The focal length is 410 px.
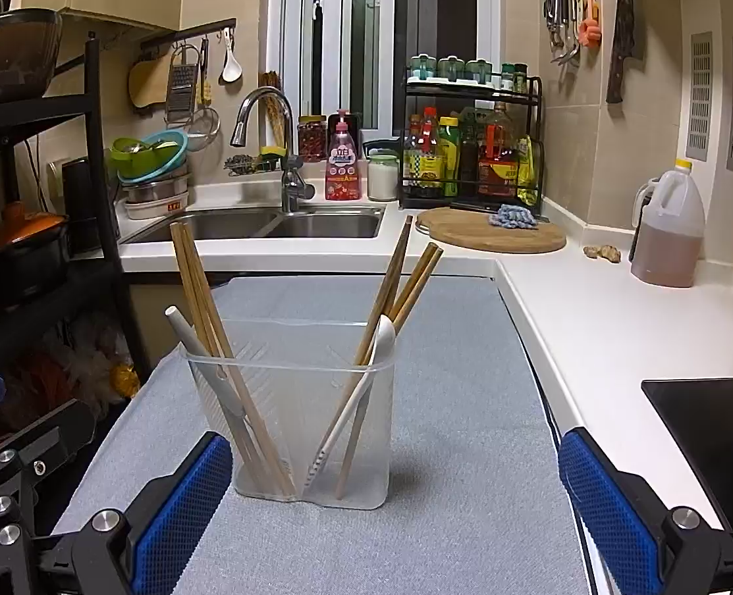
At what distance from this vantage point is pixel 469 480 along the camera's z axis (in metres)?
0.333

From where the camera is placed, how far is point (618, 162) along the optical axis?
0.708 meters

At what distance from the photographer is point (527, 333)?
507 millimetres

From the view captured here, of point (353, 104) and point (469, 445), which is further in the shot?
point (353, 104)

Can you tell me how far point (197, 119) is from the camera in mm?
1214

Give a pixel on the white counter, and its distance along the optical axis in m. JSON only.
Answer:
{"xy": [624, 322], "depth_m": 0.496}

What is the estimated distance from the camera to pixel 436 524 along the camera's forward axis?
0.955 ft

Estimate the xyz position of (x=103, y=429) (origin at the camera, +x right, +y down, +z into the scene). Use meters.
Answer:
(-0.651, 0.307, 0.796)

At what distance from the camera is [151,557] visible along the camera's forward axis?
0.208 ft

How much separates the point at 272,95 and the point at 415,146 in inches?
16.59

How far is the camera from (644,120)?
2.151 feet

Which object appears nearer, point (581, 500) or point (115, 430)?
point (581, 500)

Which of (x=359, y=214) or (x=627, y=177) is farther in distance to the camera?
(x=359, y=214)

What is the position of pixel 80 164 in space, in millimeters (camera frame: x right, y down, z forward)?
(-726, -346, 795)

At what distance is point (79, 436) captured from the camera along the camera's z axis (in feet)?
0.403

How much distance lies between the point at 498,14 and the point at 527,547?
1.395 metres

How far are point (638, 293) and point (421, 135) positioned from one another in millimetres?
715

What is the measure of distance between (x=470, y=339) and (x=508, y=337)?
0.055 meters
